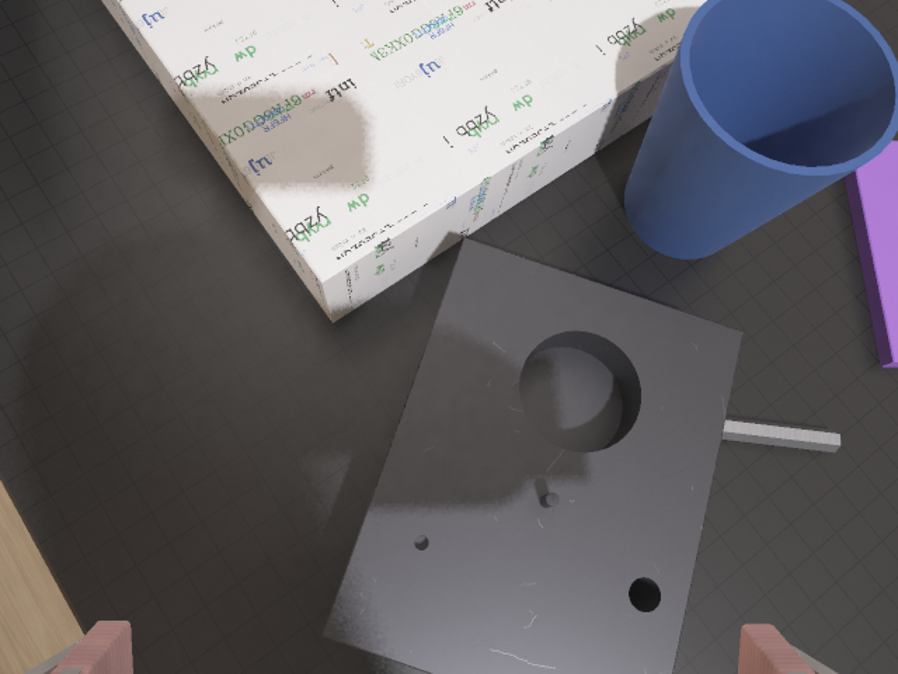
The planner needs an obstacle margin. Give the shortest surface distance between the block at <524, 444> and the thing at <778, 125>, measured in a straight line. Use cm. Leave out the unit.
4
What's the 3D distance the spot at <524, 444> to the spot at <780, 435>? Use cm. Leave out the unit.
11
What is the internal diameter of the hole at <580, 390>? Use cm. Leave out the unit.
4
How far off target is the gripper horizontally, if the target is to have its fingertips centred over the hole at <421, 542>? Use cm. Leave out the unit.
2
